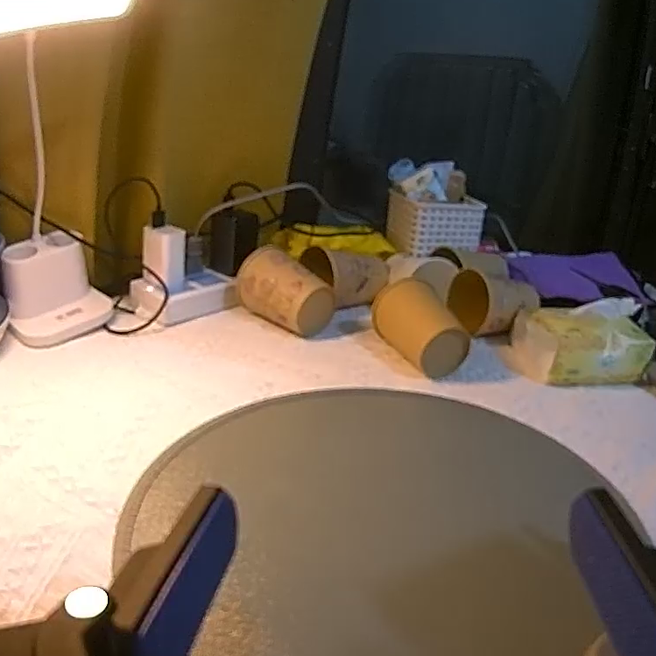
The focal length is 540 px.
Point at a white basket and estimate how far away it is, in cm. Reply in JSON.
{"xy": [419, 225], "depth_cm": 61.6}
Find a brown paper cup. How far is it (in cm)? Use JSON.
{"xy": [278, 288], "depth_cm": 48.7}
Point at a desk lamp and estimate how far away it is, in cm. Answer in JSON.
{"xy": [53, 304], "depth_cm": 43.2}
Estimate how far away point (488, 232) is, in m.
0.704
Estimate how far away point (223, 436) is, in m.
0.342
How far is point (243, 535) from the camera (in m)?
0.266
